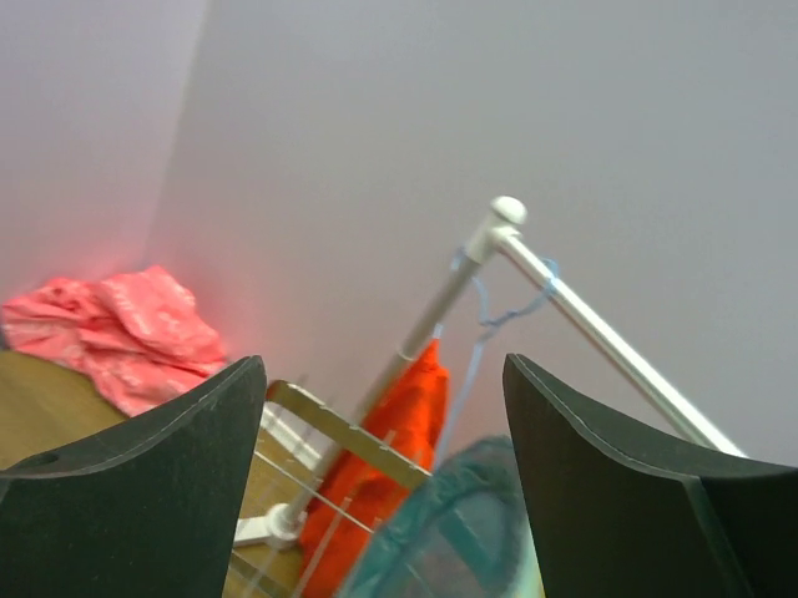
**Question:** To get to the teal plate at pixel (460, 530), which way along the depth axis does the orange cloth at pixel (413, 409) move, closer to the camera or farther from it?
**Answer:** closer

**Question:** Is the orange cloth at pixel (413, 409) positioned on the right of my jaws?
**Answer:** yes

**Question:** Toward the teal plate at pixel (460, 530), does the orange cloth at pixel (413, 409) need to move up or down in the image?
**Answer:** down

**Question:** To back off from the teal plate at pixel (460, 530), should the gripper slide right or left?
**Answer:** left

